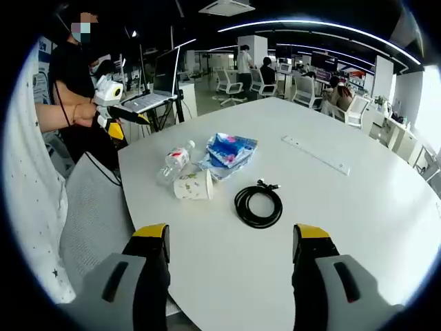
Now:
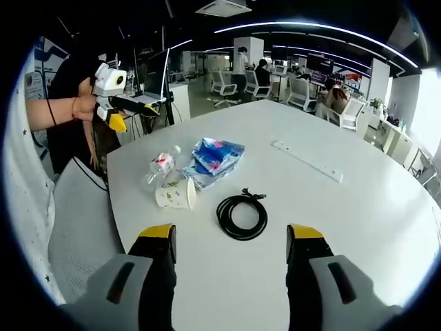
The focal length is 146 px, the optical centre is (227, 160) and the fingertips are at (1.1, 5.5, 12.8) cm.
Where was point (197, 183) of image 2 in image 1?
[214, 175]
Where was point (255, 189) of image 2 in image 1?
[270, 181]
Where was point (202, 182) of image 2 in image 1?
[219, 174]
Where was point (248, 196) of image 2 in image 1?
[263, 187]
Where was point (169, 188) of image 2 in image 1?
[187, 180]
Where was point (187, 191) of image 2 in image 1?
[206, 181]
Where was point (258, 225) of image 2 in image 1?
[274, 213]
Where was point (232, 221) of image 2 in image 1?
[250, 210]
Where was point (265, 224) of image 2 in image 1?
[281, 212]
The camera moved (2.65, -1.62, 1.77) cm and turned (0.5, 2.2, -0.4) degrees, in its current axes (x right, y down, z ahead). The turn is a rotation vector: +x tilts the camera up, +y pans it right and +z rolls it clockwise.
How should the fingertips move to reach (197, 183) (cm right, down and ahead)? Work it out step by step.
In image 1: (214, 175)
Lens distortion: too large to triangulate
Estimated depth ≈ 36.6 cm
Right of the camera ≈ -7.8 cm
Down from the camera ≈ 5.7 cm
Offset = (right, down, depth) - fingertips = (-7.8, 5.7, 36.6) - (1.1, 5.5, 12.8) = (-8.9, 0.2, 23.8) cm
Between the fingers? no
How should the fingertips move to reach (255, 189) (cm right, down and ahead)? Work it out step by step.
In image 1: (270, 181)
Lens distortion: small
Corrected for the turn = (270, 181) rotated by (-0.5, -2.2, 0.4) degrees = (264, 182)
Disparity in x = 264 - 255 = 9 px, too small to triangulate
Estimated depth ≈ 36.8 cm
Right of the camera ≈ 7.3 cm
Down from the camera ≈ 7.5 cm
Offset = (right, down, depth) - fingertips = (7.3, 7.5, 36.8) - (1.1, 5.5, 12.8) = (6.2, 2.0, 24.0) cm
Between the fingers? no
